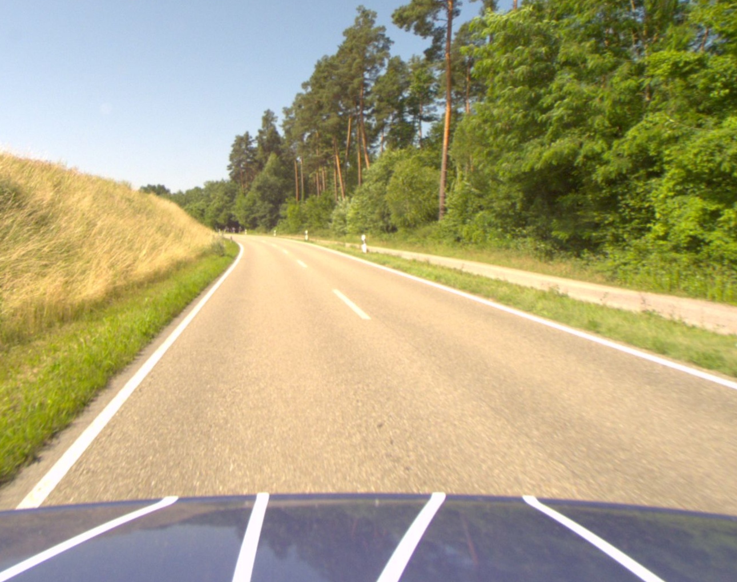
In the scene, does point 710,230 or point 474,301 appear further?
point 710,230

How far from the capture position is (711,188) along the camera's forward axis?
15.7m

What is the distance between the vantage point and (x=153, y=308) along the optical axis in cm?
986

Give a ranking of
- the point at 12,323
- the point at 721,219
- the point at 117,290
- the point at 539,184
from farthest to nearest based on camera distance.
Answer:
the point at 539,184 > the point at 721,219 > the point at 117,290 > the point at 12,323

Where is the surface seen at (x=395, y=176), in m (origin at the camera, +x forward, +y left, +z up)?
(46.08, -1.83, 10.10)

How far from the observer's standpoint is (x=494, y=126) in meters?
19.4

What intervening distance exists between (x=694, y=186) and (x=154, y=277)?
1479 cm

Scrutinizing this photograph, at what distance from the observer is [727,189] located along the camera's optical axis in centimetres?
1519

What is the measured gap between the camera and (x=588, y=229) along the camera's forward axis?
792 inches

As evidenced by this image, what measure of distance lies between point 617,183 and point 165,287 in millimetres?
13814

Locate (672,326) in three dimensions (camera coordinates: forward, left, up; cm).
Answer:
(1141, -552, -59)

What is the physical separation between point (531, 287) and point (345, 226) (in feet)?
168

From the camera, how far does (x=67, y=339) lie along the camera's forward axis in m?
7.06

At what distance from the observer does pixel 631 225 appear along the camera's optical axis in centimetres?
1773

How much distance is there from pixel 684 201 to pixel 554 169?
17.7 ft

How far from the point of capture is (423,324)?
927 cm

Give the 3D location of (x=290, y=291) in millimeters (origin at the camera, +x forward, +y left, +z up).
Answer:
(13835, 2206, -5)

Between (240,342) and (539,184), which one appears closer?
(240,342)

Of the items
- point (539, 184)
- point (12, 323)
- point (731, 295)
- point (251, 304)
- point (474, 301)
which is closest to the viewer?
point (12, 323)

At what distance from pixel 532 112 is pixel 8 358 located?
17.0 metres

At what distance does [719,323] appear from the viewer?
1176 cm

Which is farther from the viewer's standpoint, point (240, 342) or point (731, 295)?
point (731, 295)

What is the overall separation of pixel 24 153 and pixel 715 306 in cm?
2442
